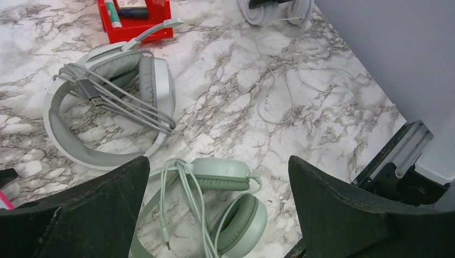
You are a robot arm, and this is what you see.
If you reflected this image in a mirror held along its side edge, would the reflection show the mint-green headset to the right or left of the USB plug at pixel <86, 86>?
Answer:
left
Which side edge, left or right, would the USB plug leave the frame through if it took the shortest horizontal path out?
Answer:
left
Of the two sideways gaps around the red plastic bin at pixel <155, 11>, is the gap to the left border the larger one?
Answer:
no
